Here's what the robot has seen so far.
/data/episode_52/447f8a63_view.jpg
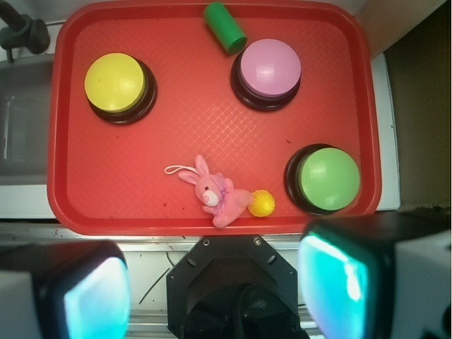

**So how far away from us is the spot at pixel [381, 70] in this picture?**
30.6 cm

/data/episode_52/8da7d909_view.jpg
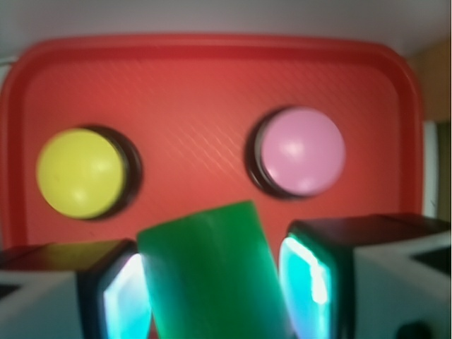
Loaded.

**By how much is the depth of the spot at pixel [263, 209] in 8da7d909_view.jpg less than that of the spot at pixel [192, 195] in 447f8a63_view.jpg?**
6.8 cm

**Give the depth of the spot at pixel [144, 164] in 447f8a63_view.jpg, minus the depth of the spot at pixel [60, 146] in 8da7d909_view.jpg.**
11.6 cm

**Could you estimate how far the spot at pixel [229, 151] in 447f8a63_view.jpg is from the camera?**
29.3 cm

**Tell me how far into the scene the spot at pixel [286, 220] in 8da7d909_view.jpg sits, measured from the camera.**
22.4 cm

